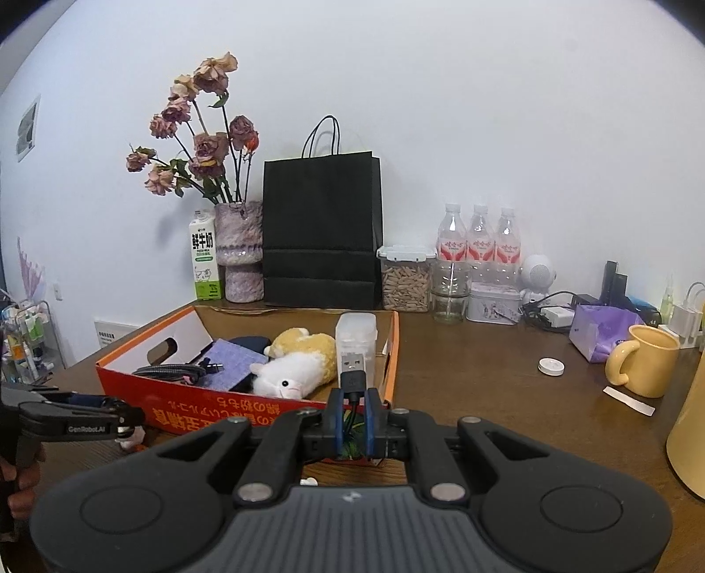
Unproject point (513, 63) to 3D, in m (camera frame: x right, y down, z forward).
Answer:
(0.378, -0.604, 0.530)

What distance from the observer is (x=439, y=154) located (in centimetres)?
66.0

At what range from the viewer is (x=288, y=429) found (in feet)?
0.28

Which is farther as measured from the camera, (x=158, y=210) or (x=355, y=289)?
(x=158, y=210)

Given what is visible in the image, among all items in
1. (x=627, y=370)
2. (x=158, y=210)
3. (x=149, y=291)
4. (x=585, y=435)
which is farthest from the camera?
(x=149, y=291)

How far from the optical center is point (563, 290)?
2.235 feet

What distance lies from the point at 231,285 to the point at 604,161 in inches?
38.68

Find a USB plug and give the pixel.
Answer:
[352,373]

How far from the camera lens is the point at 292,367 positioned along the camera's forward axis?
36.1cm

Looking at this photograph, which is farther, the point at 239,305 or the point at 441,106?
the point at 239,305

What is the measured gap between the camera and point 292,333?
43.3 cm

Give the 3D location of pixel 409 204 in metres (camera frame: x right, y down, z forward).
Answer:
(0.128, -0.260, 0.717)

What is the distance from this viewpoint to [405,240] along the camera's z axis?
0.75 m

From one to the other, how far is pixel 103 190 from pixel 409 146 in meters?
1.13

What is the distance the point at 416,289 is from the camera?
66.5cm

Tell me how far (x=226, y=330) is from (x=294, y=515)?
50.3 centimetres

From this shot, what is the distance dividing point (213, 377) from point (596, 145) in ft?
3.00

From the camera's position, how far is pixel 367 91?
0.64 metres
